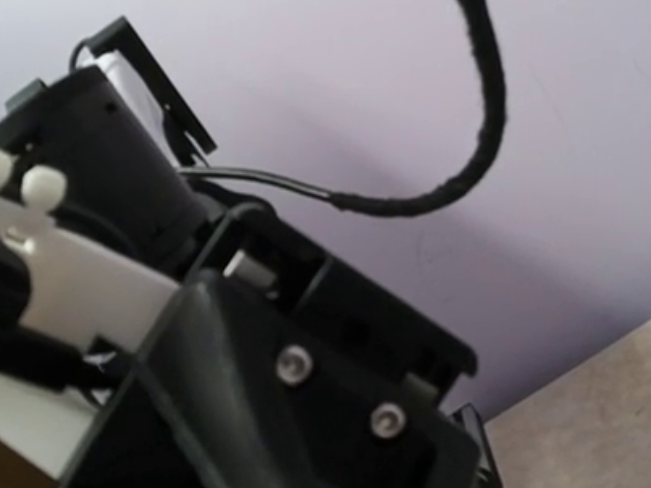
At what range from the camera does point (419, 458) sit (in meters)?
0.149

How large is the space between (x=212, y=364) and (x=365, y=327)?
55mm

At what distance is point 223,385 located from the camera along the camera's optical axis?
12.5cm

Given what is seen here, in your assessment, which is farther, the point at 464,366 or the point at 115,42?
the point at 115,42

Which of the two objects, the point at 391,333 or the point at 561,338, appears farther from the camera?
the point at 561,338

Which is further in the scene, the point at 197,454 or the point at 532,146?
the point at 532,146

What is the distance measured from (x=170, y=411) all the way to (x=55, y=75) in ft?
2.032

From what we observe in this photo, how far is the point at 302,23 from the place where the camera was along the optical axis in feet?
2.199

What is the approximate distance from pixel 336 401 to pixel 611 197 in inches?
23.85

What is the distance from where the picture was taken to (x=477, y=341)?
0.740 metres

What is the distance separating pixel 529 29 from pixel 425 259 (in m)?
0.214

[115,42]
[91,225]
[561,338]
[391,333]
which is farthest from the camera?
[561,338]

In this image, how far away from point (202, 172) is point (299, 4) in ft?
0.722

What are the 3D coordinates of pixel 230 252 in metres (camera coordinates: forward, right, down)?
(0.173, -0.020, 0.002)

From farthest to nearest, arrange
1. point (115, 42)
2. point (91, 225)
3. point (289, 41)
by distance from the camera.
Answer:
point (289, 41), point (115, 42), point (91, 225)

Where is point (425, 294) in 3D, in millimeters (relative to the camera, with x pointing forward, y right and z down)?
(727, 89, 45)

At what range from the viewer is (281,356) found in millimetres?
142

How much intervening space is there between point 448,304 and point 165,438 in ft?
1.948

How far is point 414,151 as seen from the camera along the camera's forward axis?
2.292ft

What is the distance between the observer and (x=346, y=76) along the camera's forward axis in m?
0.682

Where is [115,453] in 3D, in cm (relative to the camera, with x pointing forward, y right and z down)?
(14.9, -3.9, 3.9)

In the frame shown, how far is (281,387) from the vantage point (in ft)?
0.433

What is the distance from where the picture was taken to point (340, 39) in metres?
0.673
